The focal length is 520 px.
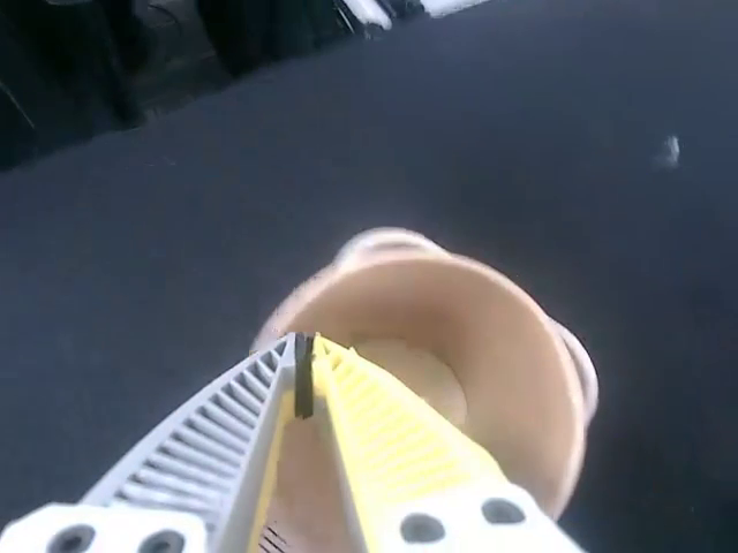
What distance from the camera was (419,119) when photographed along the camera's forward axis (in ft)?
1.187

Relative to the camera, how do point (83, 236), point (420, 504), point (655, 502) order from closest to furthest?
point (420, 504) → point (655, 502) → point (83, 236)

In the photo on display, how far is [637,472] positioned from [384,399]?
8.97 inches

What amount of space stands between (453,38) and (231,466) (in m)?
0.375

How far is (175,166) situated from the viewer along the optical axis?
35.3cm

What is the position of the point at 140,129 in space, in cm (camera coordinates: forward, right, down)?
(36.6, -15.0, -9.8)

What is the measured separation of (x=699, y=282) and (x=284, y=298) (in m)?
0.244

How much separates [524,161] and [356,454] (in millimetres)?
295

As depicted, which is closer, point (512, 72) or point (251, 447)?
point (251, 447)

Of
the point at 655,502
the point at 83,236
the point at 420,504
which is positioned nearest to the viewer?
the point at 420,504

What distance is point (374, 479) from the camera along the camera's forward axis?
8.7 centimetres

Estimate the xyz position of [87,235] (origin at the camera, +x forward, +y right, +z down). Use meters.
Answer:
(0.334, -0.170, -0.022)

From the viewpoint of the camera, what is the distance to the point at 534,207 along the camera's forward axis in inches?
13.06

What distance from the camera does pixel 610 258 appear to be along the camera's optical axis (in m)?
0.316

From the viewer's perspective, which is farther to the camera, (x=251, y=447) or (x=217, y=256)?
(x=217, y=256)

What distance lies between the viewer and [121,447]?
0.927 ft

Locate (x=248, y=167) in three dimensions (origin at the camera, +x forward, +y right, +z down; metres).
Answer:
(0.350, -0.072, -0.068)

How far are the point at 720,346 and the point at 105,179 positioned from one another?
0.388 m

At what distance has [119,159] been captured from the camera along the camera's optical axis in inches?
14.02

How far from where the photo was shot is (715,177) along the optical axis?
338 millimetres

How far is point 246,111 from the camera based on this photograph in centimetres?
36.9

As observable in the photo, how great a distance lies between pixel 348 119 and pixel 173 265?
15.3 centimetres
